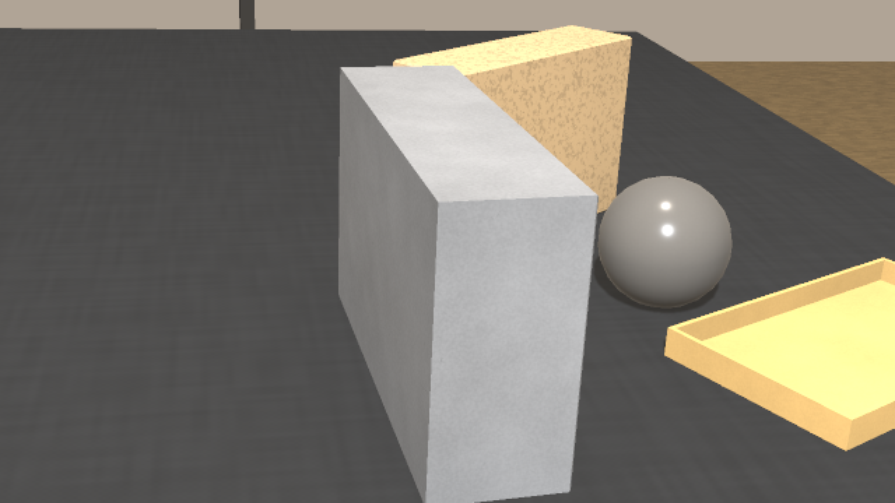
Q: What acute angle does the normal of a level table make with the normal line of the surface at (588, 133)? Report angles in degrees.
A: 90°
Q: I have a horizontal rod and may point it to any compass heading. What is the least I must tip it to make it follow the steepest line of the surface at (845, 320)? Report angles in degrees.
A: 0°
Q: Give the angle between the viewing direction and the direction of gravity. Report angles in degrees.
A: 68°
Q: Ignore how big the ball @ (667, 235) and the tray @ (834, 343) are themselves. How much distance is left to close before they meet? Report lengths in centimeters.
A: 1 centimeter
